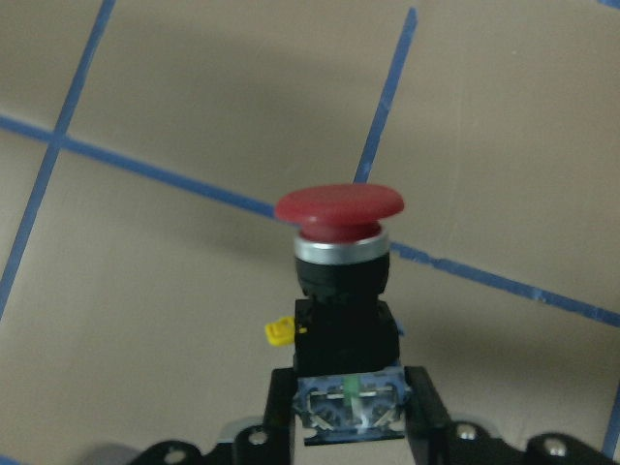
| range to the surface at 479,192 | 347 millimeters |
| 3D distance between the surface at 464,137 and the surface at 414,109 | 44 millimeters |
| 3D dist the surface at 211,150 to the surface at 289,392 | 244 millimeters |
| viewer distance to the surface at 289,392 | 138 millimeters |
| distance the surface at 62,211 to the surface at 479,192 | 317 millimeters |
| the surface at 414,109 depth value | 346 millimeters |
